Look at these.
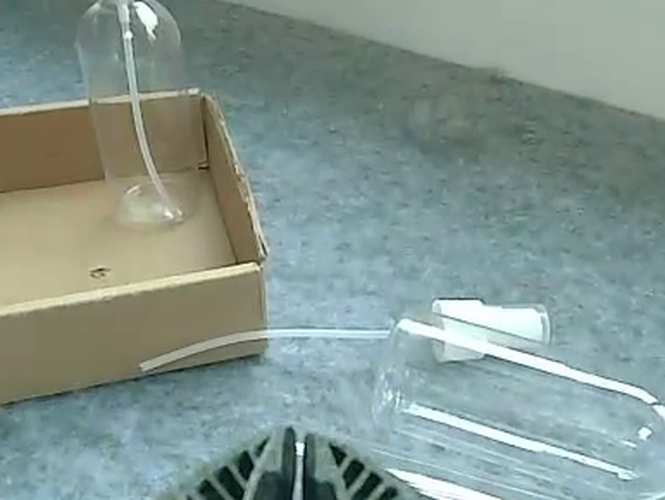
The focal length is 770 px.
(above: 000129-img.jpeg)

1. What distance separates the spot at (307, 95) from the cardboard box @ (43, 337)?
roughly 25.8 cm
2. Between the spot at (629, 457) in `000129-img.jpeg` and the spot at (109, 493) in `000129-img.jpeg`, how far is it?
roughly 16.7 cm
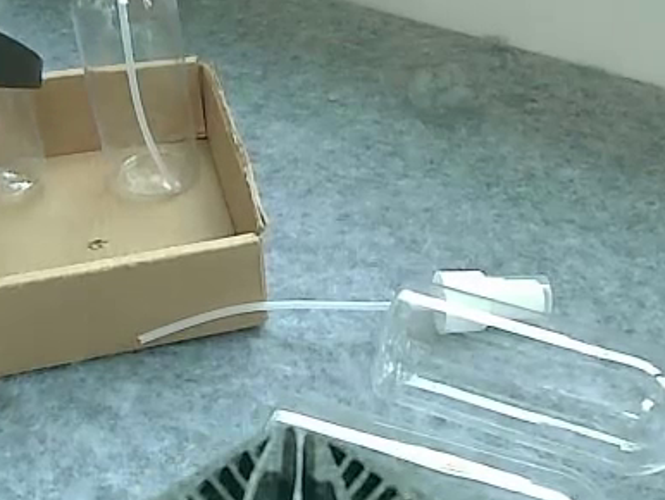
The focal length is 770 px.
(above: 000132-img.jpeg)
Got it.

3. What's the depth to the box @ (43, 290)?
Maybe 24.7 cm.
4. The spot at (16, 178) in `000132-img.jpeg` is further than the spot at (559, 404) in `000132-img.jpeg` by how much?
Just about 9.2 cm.
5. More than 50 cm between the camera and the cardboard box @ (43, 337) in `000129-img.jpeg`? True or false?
false
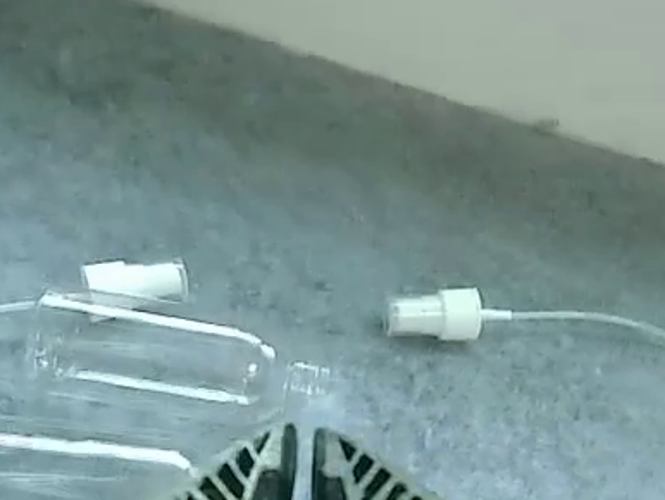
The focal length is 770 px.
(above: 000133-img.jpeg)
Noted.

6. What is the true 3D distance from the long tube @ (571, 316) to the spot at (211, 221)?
Just about 17.8 cm.
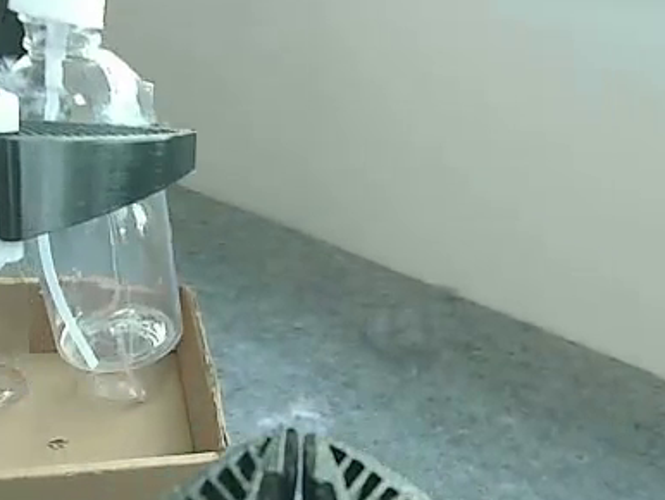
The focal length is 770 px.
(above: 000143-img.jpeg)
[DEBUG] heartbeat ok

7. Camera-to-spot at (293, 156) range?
57.9 cm or so.
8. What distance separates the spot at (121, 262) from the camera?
Around 22.6 cm.
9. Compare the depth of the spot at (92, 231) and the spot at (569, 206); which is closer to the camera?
Looks like the spot at (92, 231).
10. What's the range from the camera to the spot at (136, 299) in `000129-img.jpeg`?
Depth: 25.4 cm.
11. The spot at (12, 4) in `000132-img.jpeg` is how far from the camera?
Looks like 53.5 cm.
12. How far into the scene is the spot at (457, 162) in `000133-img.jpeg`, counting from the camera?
Looks like 43.8 cm.
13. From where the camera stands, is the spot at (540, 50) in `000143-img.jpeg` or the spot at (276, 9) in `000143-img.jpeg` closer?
The spot at (540, 50) in `000143-img.jpeg` is nearer.
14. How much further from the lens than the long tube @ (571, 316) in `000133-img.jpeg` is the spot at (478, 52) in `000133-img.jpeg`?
The spot at (478, 52) in `000133-img.jpeg` is 9.9 cm farther back.
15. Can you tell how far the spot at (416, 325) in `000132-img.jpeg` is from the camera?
28.6 cm, roughly.
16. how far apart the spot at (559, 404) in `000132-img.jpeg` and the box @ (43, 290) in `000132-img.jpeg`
About 17.1 cm, straight-line.
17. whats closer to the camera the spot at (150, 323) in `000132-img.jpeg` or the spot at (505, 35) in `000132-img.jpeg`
The spot at (150, 323) in `000132-img.jpeg`, I think.
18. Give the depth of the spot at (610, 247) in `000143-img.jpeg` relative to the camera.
The camera is 45.3 cm from the spot at (610, 247) in `000143-img.jpeg`.
